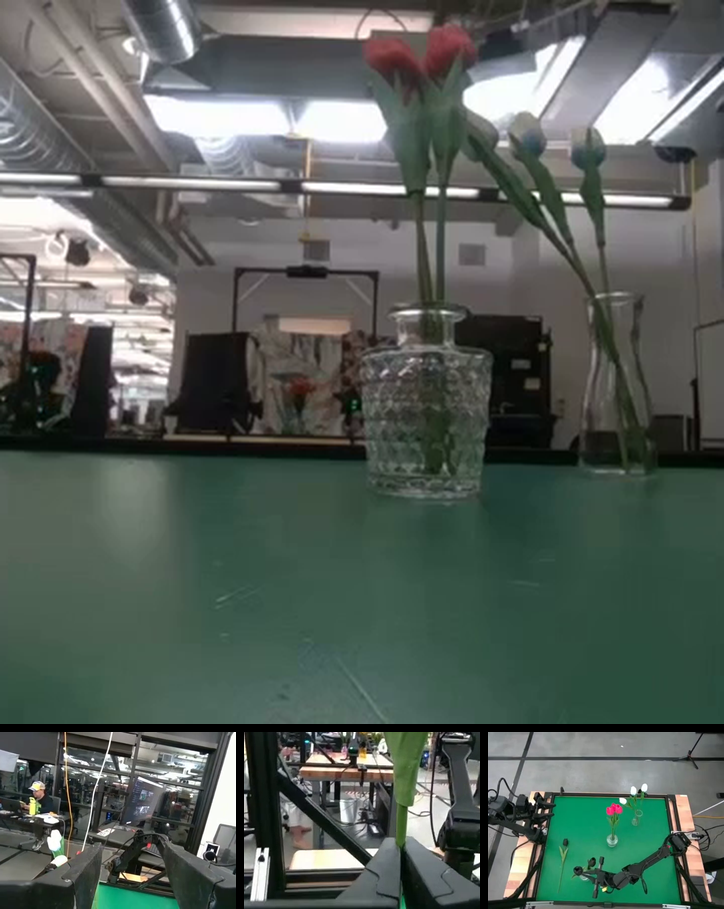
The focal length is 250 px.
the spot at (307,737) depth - 1.712 m
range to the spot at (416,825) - 2.786 m
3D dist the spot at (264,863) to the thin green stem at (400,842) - 0.353 m
